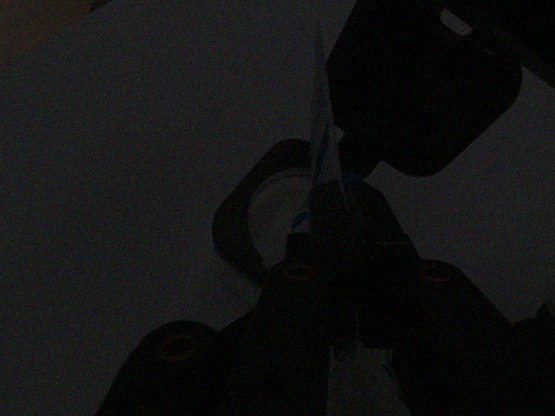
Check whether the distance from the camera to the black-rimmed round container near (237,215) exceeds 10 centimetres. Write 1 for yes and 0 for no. 1
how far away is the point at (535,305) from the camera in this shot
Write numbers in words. twenty-seven centimetres
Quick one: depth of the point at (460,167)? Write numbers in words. thirty centimetres
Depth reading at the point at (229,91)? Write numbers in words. twenty-nine centimetres
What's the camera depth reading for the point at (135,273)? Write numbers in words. twenty-four centimetres
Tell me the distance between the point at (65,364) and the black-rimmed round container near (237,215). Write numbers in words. fourteen centimetres
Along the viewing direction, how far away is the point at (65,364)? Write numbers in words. twenty-two centimetres
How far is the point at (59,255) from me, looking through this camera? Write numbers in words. twenty-three centimetres
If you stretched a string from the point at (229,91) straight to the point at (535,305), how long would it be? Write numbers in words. twenty-nine centimetres
